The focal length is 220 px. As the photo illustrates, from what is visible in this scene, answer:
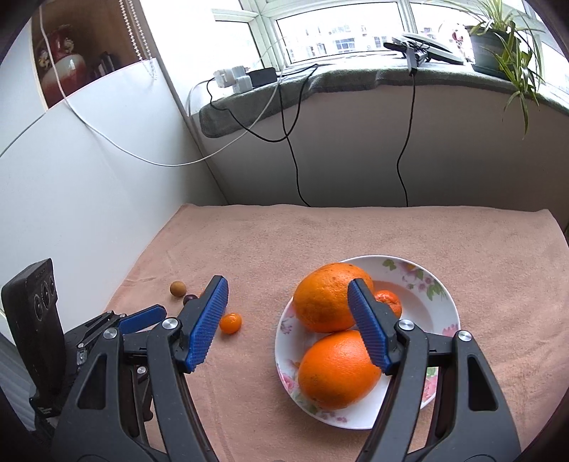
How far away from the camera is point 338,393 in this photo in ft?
0.369

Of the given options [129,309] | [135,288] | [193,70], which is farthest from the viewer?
[193,70]

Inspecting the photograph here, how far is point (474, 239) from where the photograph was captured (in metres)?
0.215

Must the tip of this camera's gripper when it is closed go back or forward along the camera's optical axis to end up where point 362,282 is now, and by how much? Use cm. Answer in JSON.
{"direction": "back", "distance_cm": 2.3}

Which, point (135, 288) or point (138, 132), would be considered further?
point (138, 132)

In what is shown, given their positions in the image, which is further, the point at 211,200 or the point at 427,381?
the point at 211,200

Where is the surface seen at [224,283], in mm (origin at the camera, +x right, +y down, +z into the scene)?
(-32, 31, 109)

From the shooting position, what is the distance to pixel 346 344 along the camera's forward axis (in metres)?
0.138

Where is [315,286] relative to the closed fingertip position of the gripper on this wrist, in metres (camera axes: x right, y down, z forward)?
(0.022, 0.012, 0.036)

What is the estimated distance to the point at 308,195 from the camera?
0.514 metres

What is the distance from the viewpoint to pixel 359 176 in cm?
43.0

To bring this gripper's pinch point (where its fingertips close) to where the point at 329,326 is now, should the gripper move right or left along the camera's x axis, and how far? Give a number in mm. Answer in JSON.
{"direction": "right", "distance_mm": 33}

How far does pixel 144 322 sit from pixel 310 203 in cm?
43.8

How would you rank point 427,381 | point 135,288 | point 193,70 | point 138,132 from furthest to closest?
point 193,70, point 138,132, point 135,288, point 427,381

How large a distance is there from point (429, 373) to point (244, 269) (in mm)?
265

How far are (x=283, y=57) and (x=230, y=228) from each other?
39.76 inches

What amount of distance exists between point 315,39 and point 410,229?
110.0 cm

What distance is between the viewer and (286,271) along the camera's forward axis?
28.5 centimetres

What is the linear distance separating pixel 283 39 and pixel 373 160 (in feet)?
3.163

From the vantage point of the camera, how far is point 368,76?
295mm

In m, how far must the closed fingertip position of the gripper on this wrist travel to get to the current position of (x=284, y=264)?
0.165

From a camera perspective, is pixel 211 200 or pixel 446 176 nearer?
pixel 446 176

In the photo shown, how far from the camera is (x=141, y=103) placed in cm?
35.6

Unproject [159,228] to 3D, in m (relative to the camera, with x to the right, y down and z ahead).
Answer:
(-0.292, 0.010, 0.446)

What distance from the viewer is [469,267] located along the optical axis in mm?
195

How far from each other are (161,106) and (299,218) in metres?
0.427

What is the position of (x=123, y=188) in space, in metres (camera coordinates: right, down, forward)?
(-0.331, -0.074, 0.354)
